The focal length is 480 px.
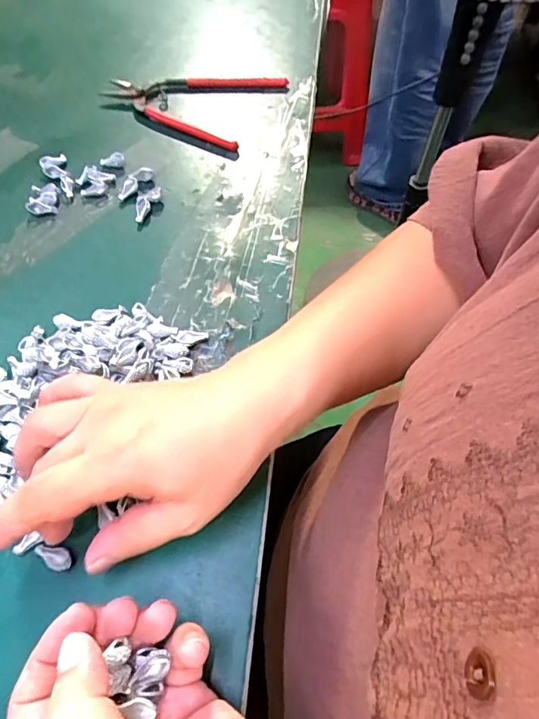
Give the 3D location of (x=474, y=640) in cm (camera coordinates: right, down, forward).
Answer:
(6.3, 8.7, 14.8)

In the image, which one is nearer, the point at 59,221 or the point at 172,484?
the point at 172,484

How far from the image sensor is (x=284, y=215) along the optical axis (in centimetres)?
37.9

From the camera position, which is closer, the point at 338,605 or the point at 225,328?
the point at 338,605

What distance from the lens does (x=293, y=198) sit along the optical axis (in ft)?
1.271

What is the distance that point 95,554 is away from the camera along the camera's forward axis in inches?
8.80

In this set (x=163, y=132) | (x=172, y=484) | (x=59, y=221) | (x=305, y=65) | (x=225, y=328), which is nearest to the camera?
(x=172, y=484)

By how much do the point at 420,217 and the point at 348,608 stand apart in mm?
227

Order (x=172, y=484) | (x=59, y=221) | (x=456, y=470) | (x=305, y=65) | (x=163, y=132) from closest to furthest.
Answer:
(x=456, y=470) < (x=172, y=484) < (x=59, y=221) < (x=163, y=132) < (x=305, y=65)

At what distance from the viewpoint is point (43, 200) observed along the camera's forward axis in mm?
375

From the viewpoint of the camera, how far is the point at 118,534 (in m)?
0.223

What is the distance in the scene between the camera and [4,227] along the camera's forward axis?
366 mm

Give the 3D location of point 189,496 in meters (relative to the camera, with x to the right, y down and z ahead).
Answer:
(-0.035, 0.060, 0.212)

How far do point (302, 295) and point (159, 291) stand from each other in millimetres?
983

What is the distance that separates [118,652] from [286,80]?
18.44 inches

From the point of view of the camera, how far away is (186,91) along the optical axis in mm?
454

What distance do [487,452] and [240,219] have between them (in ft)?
0.878

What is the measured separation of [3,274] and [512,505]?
1.141 feet

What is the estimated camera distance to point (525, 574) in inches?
5.74

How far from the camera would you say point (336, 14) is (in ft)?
3.741

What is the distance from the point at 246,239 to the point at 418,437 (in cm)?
21.7

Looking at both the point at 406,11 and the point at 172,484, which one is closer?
the point at 172,484

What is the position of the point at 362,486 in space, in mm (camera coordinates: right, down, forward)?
(53, 72, 273)
